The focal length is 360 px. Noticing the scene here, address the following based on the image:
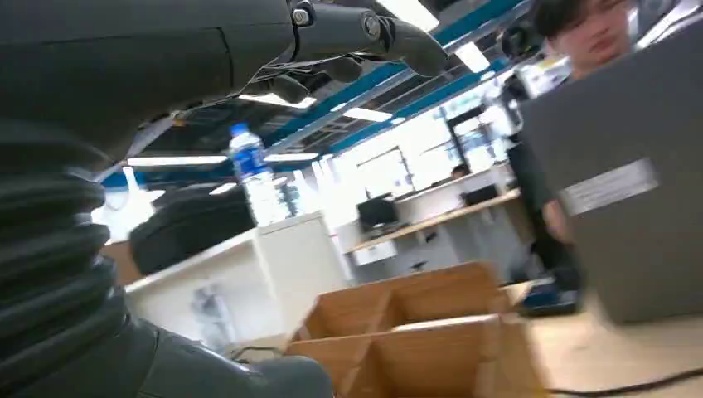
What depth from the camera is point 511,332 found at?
229mm

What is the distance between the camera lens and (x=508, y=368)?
0.692ft

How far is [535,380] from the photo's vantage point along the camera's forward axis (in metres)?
0.24
